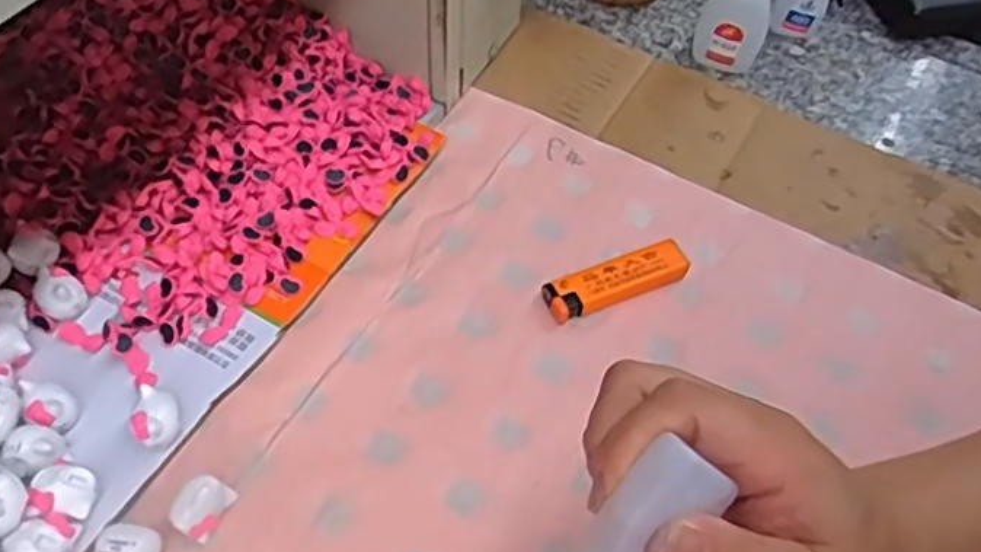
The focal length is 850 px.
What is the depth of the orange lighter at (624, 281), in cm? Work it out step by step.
Endpoints: (547, 306), (685, 256)
Physical size ≈ 8.0 cm
Size in pixels = √((685 − 547)² + (306 − 256)²) = 147 px
Distance = focal length × physical size ÷ size in pixels = 850 × 8.0 ÷ 147 = 46.3 cm
